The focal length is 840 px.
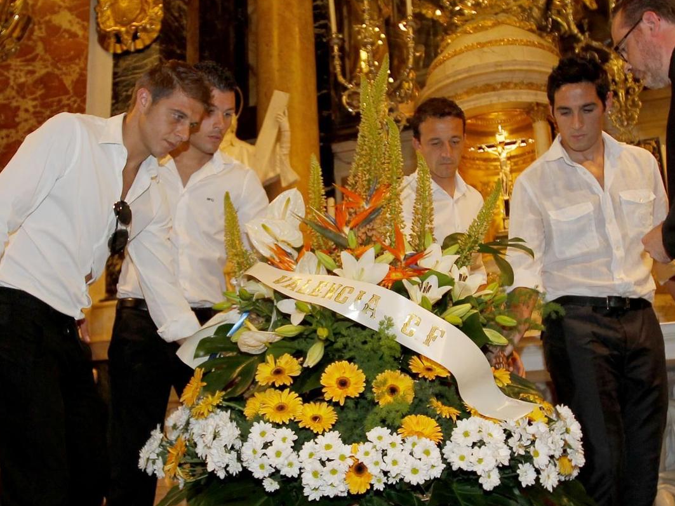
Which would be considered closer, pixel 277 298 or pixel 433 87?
pixel 277 298

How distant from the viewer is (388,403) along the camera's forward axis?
2.02 meters

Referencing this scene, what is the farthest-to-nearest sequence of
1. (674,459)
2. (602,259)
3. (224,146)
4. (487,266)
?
(224,146) > (487,266) > (674,459) > (602,259)

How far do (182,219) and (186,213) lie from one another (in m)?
0.03

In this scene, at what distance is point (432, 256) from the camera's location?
2.25 meters

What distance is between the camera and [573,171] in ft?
9.32

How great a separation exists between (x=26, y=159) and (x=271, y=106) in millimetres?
4307

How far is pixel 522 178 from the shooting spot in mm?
2918

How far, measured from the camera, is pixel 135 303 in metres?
2.83

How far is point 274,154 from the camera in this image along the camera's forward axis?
6577 millimetres

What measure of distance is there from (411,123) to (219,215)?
898 mm

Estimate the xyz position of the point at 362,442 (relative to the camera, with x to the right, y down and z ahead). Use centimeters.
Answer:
(6, 45, 198)

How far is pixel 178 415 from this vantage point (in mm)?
2296

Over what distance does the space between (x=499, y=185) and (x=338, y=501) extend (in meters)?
0.99

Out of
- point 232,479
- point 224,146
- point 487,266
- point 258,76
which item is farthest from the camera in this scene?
point 258,76

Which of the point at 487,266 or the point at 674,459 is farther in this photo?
the point at 487,266

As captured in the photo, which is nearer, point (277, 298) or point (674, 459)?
point (277, 298)

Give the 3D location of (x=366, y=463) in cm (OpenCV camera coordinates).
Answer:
(7, 48, 189)

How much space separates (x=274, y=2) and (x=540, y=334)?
5.93 m

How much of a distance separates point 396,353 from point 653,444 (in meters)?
1.03

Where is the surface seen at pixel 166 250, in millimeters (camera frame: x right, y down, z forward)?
(-550, -7, 2787)

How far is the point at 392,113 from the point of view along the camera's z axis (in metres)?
7.88

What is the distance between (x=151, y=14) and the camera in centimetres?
732
